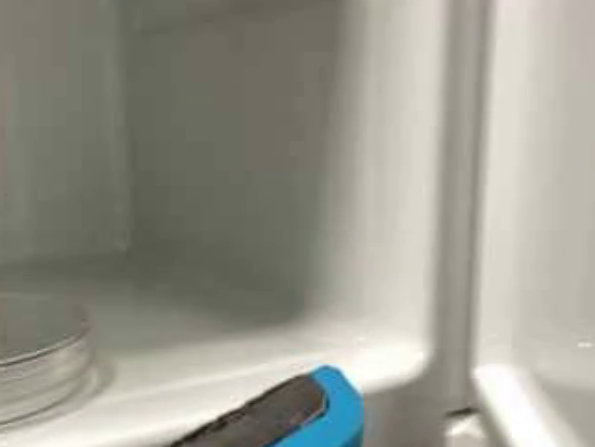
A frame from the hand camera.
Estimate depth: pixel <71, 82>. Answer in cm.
46.0 cm
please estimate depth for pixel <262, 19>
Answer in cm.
35.3 cm
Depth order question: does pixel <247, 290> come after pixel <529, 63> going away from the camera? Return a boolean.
true
